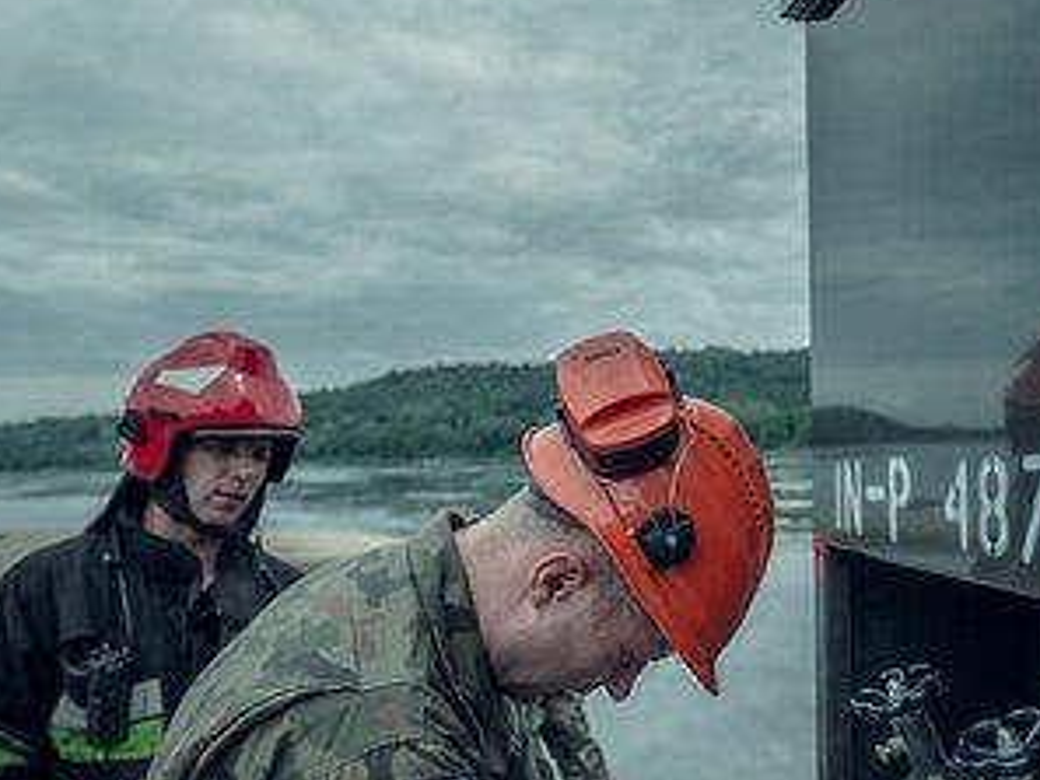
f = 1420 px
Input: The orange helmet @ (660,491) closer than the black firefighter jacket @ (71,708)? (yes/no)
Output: yes
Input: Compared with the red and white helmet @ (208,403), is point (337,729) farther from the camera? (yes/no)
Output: no
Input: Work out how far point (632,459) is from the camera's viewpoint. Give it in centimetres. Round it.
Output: 128 centimetres from the camera.
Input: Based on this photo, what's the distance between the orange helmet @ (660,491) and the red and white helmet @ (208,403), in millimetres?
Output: Roughly 991 millimetres.
